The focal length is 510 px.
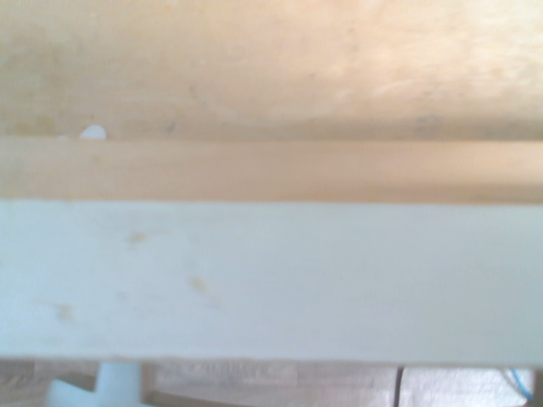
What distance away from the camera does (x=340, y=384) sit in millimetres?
854

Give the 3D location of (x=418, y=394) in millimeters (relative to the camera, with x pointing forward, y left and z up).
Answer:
(848, -241, -311)

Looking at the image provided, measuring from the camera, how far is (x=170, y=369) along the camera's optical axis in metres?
0.865

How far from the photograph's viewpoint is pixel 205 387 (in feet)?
2.821

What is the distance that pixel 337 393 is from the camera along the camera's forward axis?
85.3 centimetres

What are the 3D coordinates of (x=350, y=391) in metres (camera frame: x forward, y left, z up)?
(0.852, -0.131, -0.308)

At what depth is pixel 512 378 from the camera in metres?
0.848

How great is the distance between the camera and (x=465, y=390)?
2.779 ft

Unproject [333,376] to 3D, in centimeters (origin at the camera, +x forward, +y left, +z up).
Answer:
(85.6, -10.4, -28.4)

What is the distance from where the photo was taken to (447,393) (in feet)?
2.779

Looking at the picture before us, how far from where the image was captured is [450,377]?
2.790 ft

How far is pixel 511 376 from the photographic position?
849 millimetres
